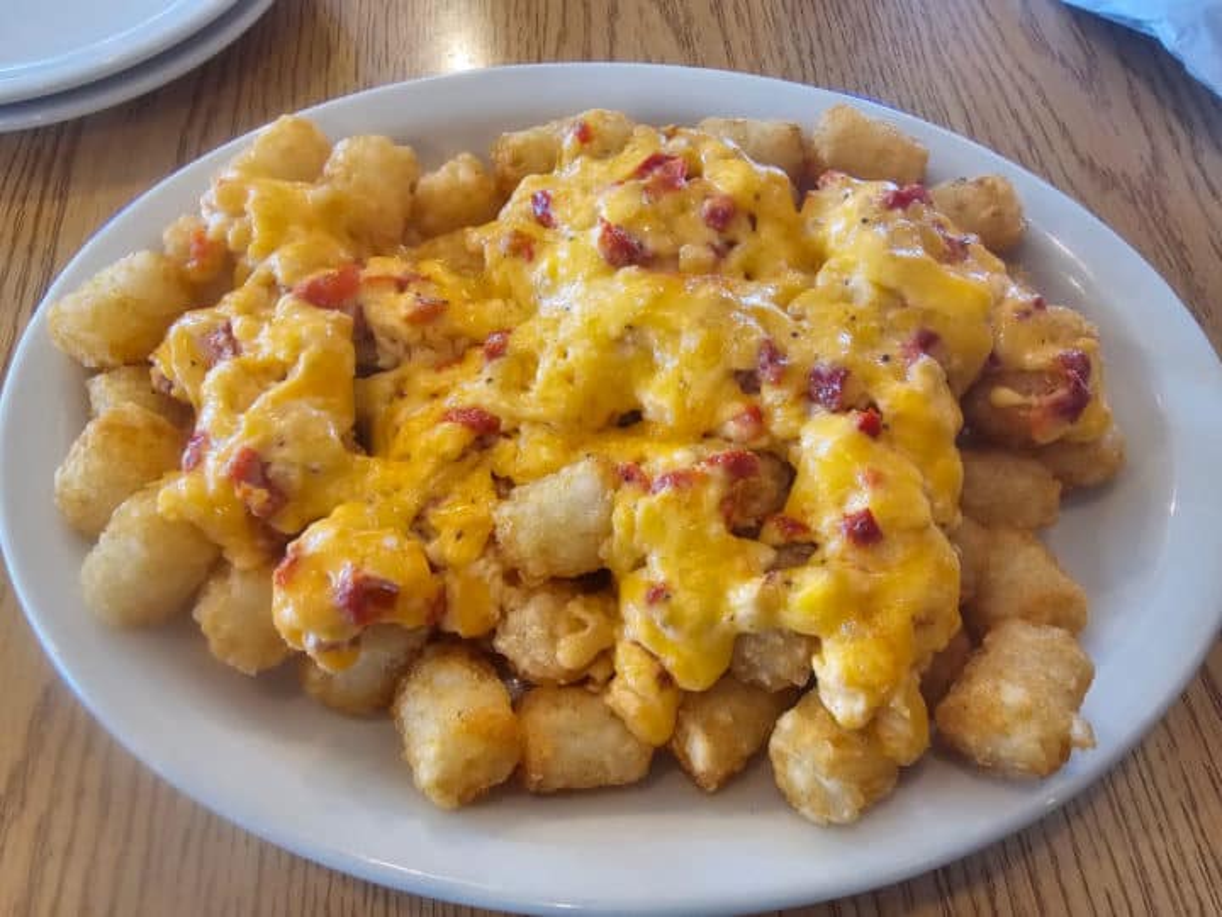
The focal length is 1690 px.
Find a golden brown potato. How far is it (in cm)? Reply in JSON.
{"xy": [1020, 702], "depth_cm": 34.6}
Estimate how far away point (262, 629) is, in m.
0.365
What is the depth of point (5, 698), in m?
0.394
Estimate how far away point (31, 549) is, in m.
0.377
